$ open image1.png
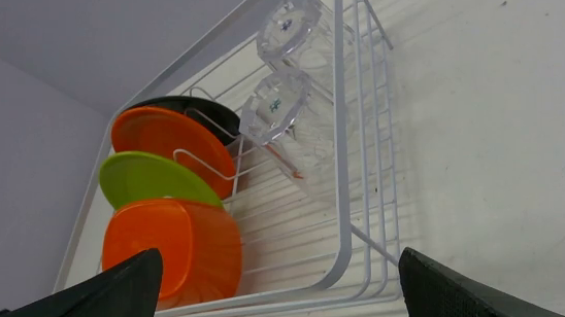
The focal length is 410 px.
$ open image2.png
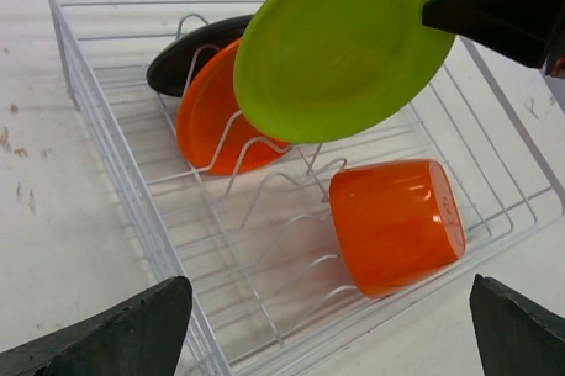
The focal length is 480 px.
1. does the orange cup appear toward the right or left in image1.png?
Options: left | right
left
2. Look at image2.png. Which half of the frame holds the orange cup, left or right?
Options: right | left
right
